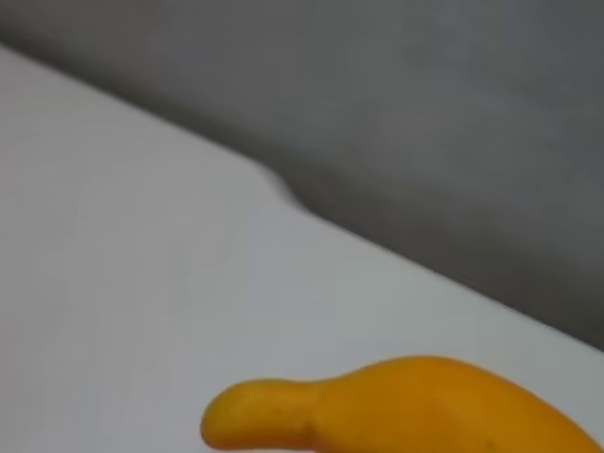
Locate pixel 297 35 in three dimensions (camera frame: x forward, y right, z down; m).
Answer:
(0.605, -0.002, -0.108)

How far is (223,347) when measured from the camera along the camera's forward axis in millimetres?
493

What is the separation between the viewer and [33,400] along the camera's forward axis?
0.452 m

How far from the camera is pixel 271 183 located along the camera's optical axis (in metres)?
0.625

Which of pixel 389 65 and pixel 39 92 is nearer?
pixel 389 65

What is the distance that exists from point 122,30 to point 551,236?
318 mm

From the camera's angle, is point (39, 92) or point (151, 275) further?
point (39, 92)

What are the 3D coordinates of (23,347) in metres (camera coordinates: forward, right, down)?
(0.481, -0.123, 0.054)

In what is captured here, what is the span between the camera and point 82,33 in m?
0.726

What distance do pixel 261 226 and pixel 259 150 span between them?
91mm

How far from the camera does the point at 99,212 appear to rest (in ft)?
1.919

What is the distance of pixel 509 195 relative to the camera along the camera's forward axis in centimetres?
54.9

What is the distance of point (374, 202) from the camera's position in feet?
2.019

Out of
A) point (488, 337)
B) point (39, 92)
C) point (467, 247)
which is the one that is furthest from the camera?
point (39, 92)

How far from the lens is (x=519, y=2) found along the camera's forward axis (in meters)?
0.502

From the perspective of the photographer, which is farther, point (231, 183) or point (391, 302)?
point (231, 183)

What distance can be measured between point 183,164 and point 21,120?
0.349ft

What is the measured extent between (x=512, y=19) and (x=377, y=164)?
128 millimetres

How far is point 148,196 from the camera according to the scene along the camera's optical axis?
60.4 centimetres

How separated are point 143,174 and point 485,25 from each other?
223 millimetres

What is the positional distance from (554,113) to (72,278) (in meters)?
0.250

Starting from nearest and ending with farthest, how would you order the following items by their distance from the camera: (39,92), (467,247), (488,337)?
(488,337) < (467,247) < (39,92)

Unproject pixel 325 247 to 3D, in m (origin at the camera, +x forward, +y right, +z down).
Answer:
(0.572, 0.013, 0.011)
